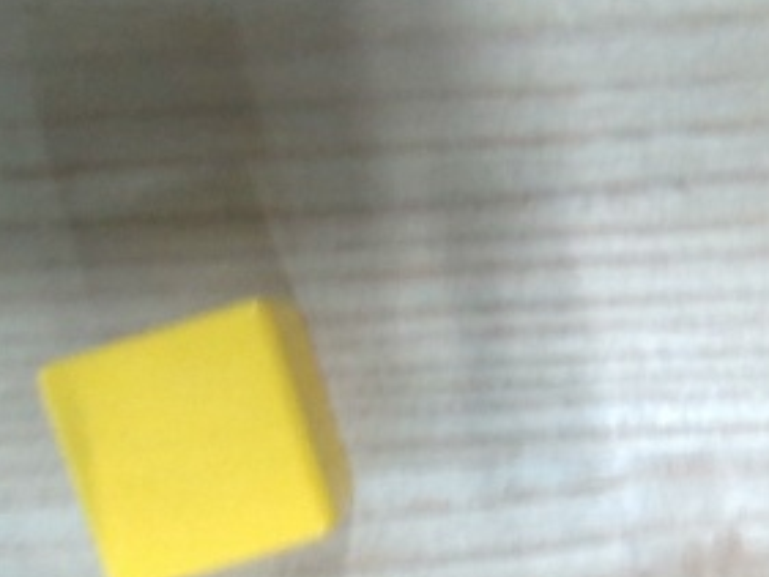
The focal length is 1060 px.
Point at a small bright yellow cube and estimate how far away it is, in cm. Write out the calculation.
Position in the image: (187, 447)
Opposite edges: (161, 325), (239, 565)
Size in pixels = sqrt((239 - 161)^2 + (565 - 325)^2) = 252 px
Actual size ≈ 5.0 cm
Distance from the camera = focal length * actual size / size in pixels = 1060 * 5.0 / 252 = 21.0 cm
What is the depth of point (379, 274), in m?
0.256
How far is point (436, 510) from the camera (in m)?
0.263
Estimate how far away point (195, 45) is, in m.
0.250
